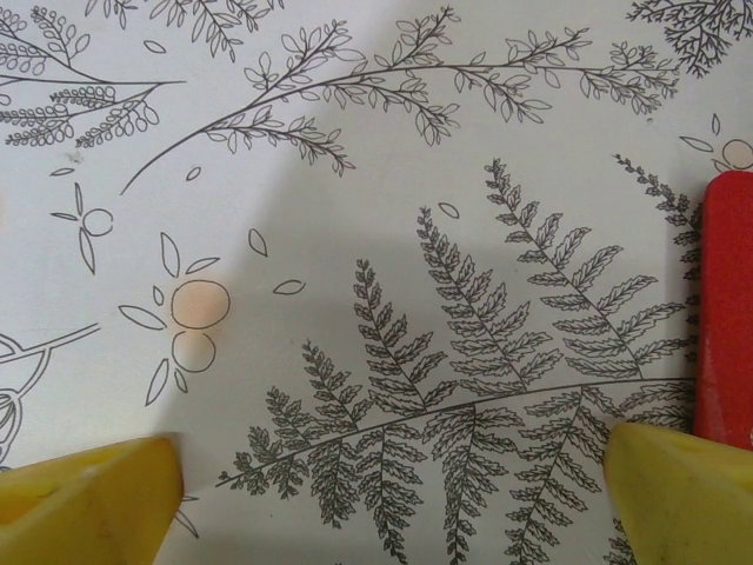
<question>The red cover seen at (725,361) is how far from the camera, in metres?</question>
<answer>0.09 meters</answer>
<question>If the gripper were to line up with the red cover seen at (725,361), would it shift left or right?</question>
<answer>right</answer>
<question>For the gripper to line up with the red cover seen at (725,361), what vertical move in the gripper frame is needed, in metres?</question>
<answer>up 0.02 meters</answer>
